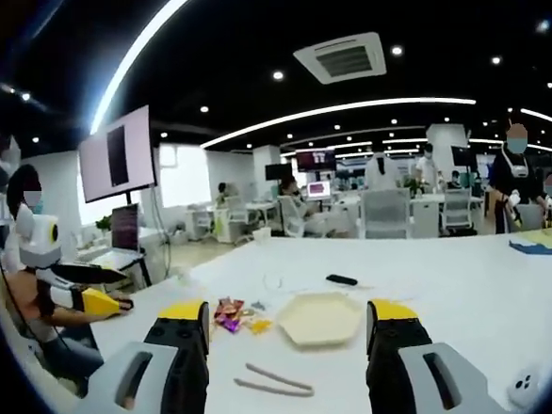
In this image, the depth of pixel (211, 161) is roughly 569.3 cm.
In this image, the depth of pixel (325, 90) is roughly 313.6 cm.
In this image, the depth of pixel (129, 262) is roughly 68.6 cm.
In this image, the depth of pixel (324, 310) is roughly 47.1 cm.
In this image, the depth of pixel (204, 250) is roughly 382.2 cm.
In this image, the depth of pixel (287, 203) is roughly 234.2 cm.
